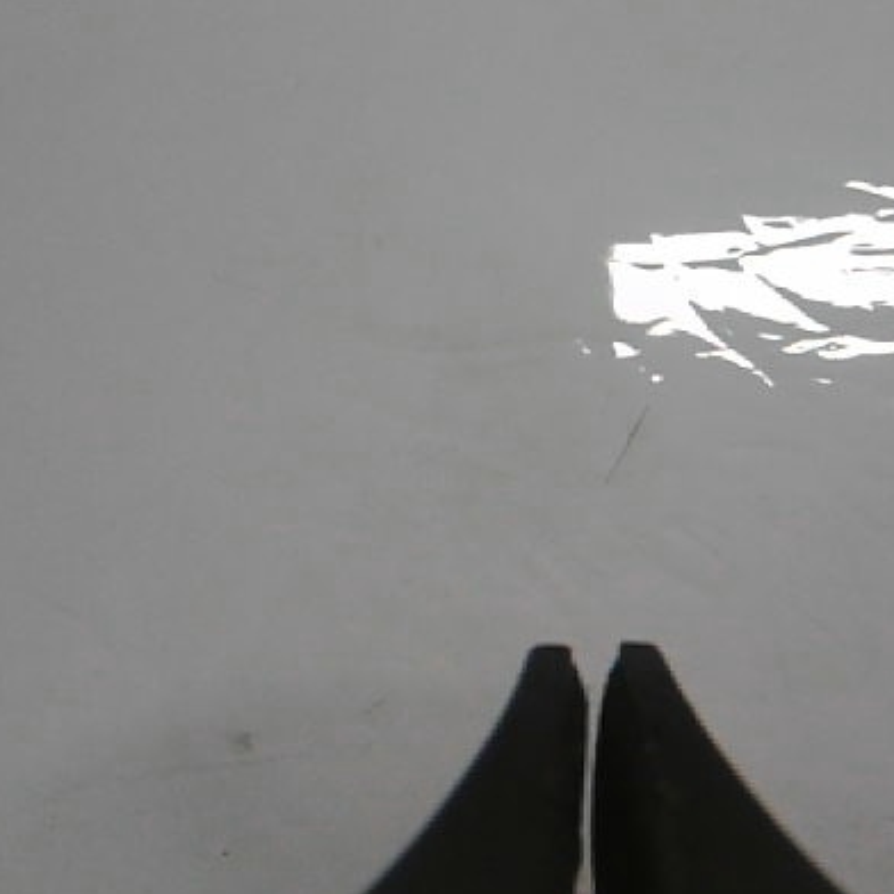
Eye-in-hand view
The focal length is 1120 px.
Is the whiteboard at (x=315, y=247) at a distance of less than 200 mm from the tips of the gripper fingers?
yes

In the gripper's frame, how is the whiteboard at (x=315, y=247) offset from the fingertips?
left by 55 mm / up by 21 mm / forward by 134 mm

